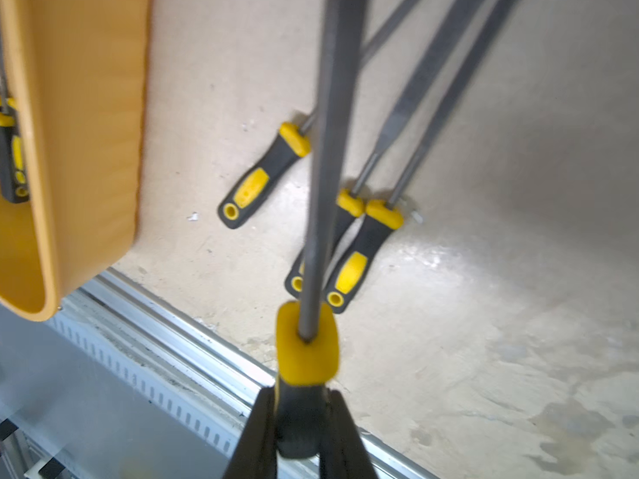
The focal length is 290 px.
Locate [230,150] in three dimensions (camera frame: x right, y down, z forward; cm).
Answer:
(-4.7, -4.4, 15.1)

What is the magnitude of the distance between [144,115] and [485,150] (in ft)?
0.57

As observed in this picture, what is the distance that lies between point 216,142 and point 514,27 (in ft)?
0.43

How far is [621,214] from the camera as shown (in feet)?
0.36

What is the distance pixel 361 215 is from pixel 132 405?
0.33 meters

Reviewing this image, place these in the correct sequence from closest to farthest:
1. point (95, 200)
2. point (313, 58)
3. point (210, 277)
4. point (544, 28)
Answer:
point (544, 28), point (313, 58), point (95, 200), point (210, 277)

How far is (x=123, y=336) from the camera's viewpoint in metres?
0.25

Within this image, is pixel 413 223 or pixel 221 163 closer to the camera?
pixel 413 223

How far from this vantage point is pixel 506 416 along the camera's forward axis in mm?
157

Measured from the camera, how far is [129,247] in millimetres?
196

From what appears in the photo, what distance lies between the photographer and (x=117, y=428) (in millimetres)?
338

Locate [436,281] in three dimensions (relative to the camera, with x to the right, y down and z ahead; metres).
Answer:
(0.055, 0.019, 0.142)

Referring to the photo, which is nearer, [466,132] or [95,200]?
[466,132]

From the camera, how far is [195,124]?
0.15m

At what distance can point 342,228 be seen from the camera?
13.4 centimetres

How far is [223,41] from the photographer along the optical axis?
13.2cm

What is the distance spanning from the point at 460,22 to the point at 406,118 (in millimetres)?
31

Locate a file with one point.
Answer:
(305, 358)
